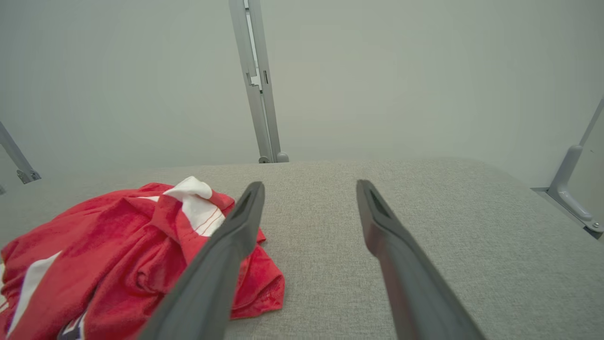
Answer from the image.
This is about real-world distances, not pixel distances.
* **d(the point at column 442, row 72, the point at column 326, row 59):** 318 mm
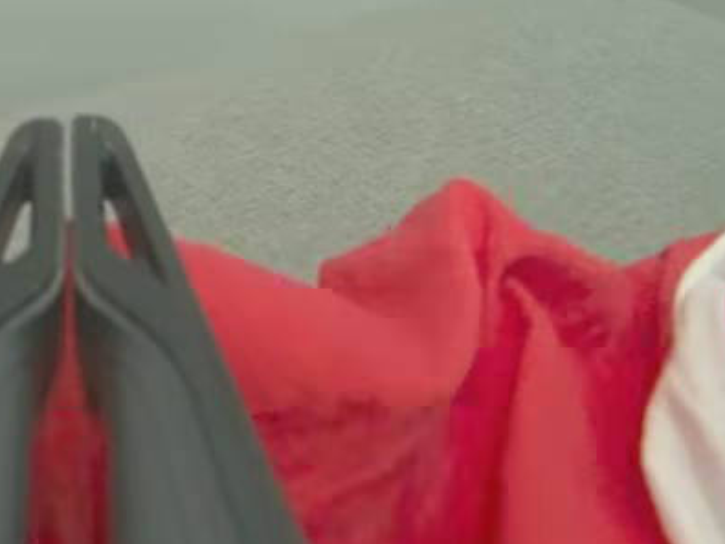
* **d(the point at column 353, row 116, the point at column 524, row 48):** 136 mm
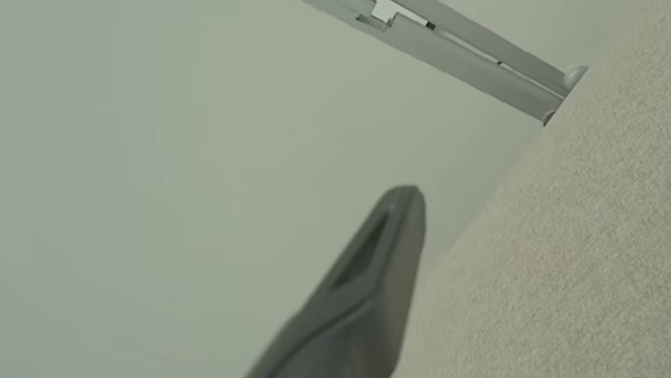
* **d(the point at column 126, row 124, the point at column 26, row 68):** 122 mm
